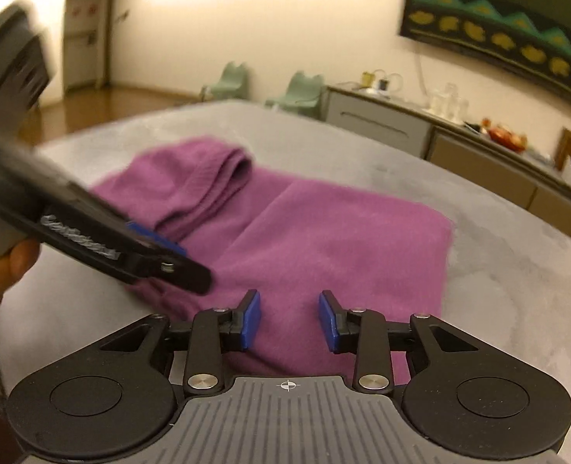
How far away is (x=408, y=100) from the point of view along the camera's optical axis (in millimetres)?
1458

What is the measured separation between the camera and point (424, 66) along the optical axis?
1.317 meters

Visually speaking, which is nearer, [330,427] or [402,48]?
[330,427]

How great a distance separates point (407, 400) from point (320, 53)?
80.15 inches

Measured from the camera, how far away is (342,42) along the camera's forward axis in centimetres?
153.6

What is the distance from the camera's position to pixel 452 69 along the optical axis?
1222 mm

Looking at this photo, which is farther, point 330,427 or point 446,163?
point 446,163

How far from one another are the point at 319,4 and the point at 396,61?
677 millimetres

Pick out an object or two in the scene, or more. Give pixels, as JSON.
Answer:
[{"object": "grey tabletop", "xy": [499, 282]}, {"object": "cabinet", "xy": [379, 123]}]

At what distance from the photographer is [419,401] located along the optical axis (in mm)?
50

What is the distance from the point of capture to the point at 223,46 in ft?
6.886

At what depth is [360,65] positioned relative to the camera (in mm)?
1537

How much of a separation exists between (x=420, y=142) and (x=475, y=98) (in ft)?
1.545

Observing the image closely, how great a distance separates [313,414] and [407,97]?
1773 mm

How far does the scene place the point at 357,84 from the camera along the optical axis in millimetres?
1601

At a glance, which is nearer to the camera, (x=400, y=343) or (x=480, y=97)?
(x=400, y=343)

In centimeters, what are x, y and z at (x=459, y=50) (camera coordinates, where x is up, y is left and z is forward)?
(96.4, -90.2, 109.4)

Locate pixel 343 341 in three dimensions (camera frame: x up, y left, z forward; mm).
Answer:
(-38, -20, 93)
